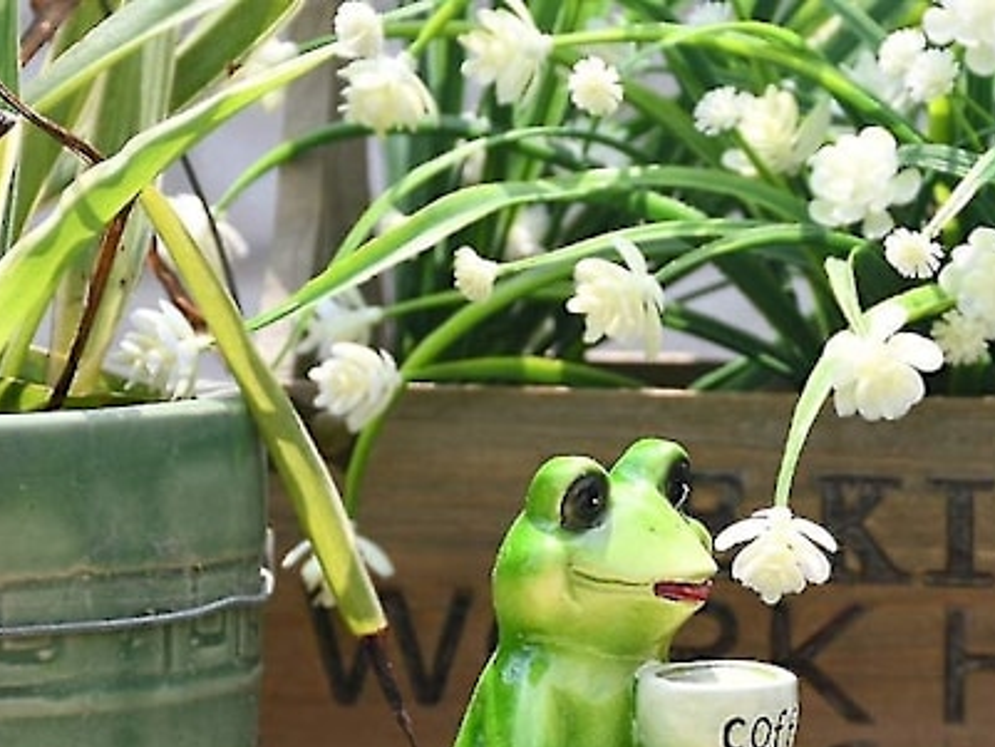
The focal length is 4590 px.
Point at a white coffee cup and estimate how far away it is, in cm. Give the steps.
Location: (715, 718)
Edges: (636, 713), (795, 723)
Apparent size = sqrt((795 - 636)**2 + (723 - 713)**2) = 159 px
Physical size ~ 3.5 cm
Distance from the camera = focal length * physical size / apparent size = 4590 * 3.5 / 159 = 101.0 cm
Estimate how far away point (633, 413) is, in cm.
127.3
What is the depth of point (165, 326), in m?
1.178
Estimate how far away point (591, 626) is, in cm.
101.6
